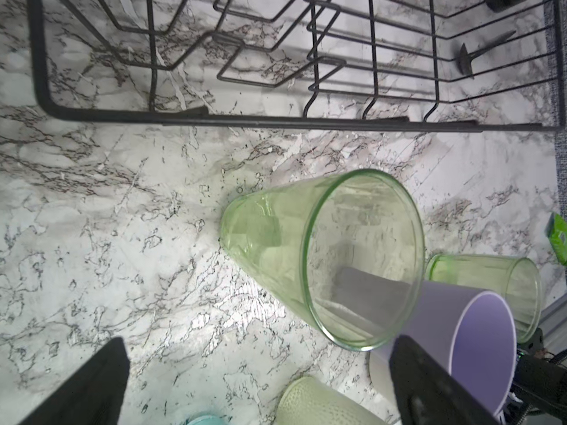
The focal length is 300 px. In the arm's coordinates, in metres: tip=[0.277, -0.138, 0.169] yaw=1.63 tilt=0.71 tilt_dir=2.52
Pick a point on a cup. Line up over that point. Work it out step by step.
Cup: pixel (508, 275)
Where the gripper would land: (158, 264)
Error right in the picture ≈ 0.322 m
Error up in the picture ≈ -0.023 m
Picture right, in the arm's axes = (cos(yaw), sin(yaw)) = (cos(1.63), sin(1.63)) = (-0.059, 0.998)
Picture up, in the arm's axes = (-sin(yaw), cos(yaw)) = (-0.998, -0.059)
Move = error right × picture right + error up × picture up = 0.322 × (-0.059, 0.998) + (-0.023) × (-0.998, -0.059) = (0.004, 0.323) m
Target = tip + move = (0.277, -0.138) + (0.004, 0.323) = (0.281, 0.185) m
Distance to move = √(0.004² + 0.323²) = 0.323 m
Lined up before moving (within 0.02 m)? 0.323 ≥ 0.02, so no
